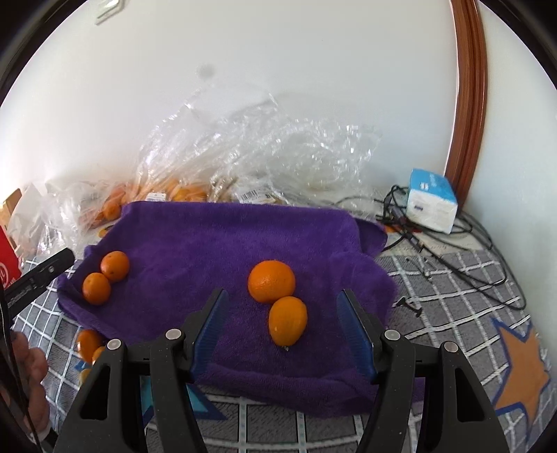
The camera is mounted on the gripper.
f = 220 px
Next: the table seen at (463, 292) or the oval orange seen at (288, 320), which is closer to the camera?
the oval orange
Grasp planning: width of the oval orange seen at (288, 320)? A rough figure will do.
~0.03 metres
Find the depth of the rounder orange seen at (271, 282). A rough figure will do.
~0.18 metres
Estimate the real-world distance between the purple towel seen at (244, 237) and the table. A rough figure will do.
~0.30 metres
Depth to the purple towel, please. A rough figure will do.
~0.27 metres
